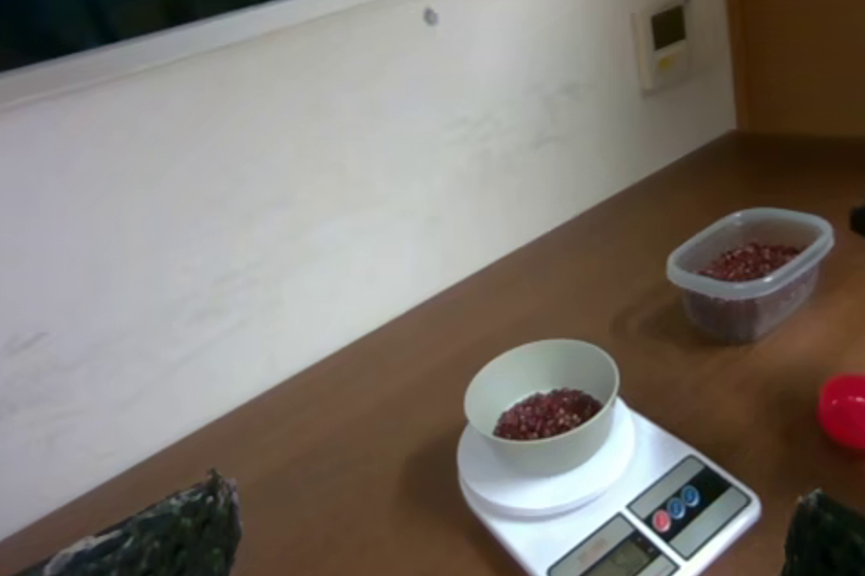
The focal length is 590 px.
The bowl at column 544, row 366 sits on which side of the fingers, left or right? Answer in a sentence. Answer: Measured against the claw, the bowl at column 544, row 366 lies right.
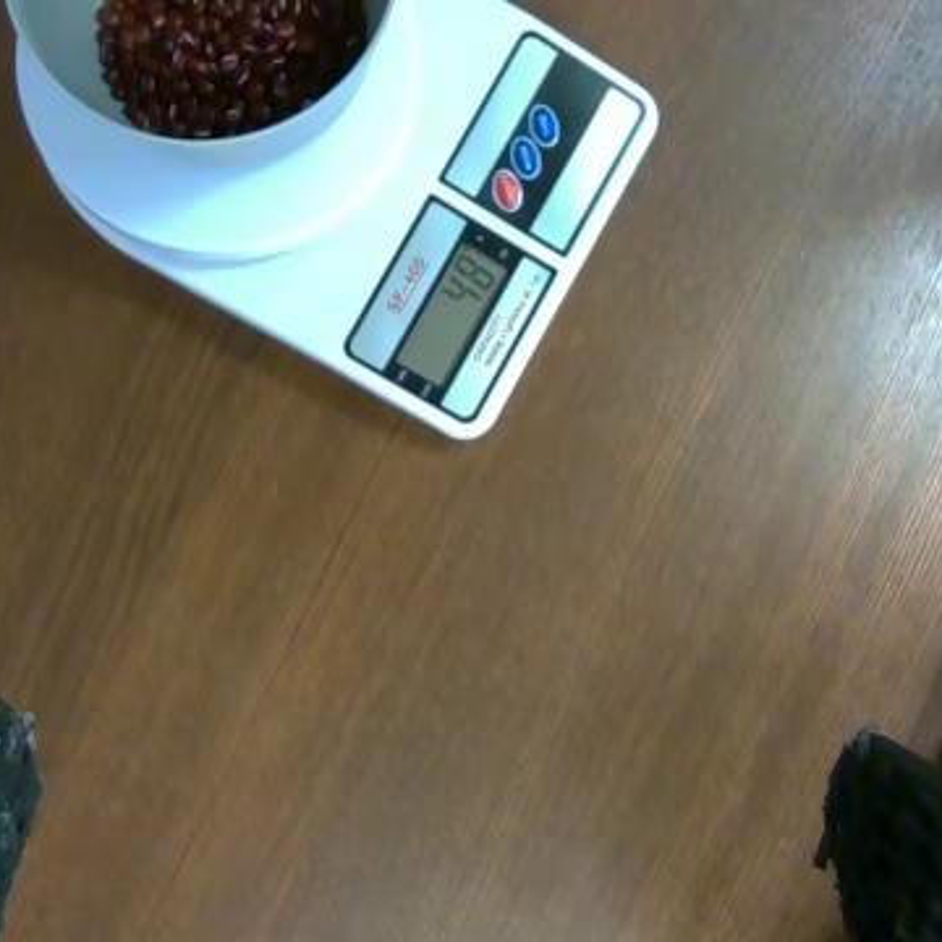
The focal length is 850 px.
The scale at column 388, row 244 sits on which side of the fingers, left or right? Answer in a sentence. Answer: Measured against the claw, the scale at column 388, row 244 lies left.
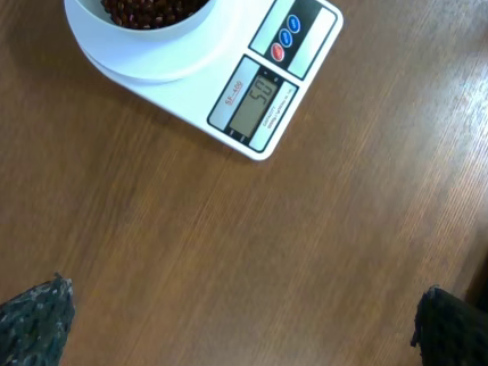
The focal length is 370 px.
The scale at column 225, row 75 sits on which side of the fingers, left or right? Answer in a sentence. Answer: Measured against the claw, the scale at column 225, row 75 lies left.
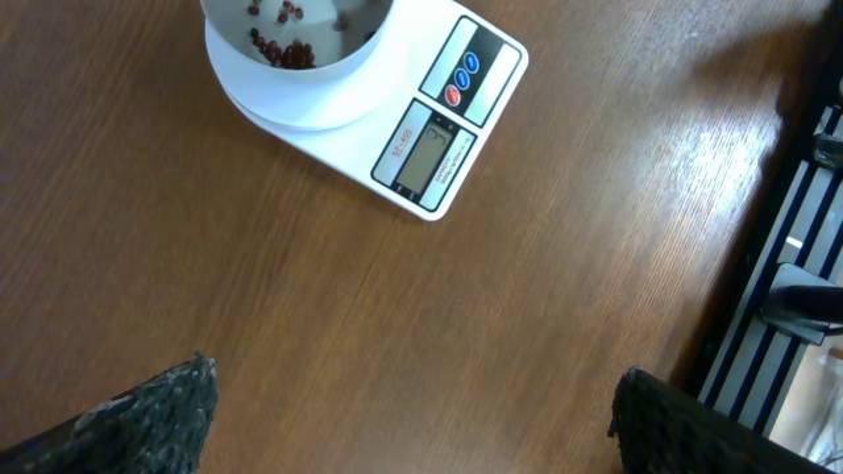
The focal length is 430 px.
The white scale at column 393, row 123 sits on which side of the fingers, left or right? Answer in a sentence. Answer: Measured against the claw, the white scale at column 393, row 123 lies left.
